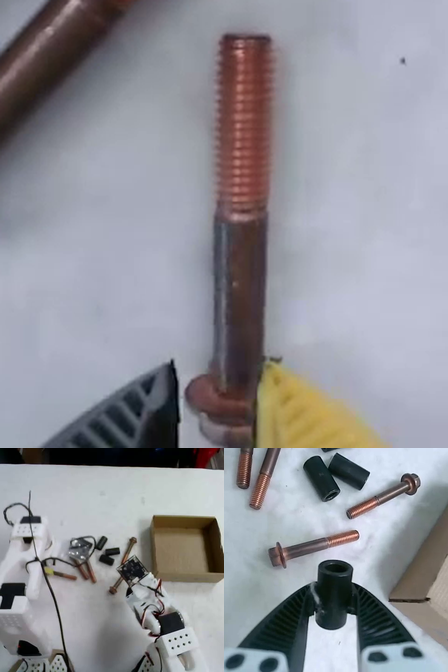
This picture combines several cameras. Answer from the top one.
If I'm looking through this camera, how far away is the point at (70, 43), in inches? 4.4 inches
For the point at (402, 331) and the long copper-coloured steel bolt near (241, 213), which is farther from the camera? The point at (402, 331)
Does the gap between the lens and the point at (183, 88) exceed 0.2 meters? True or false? False
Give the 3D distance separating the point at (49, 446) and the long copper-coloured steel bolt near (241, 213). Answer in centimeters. 5.0 centimeters
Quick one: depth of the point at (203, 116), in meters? 0.127 meters
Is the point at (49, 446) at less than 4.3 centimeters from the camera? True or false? False
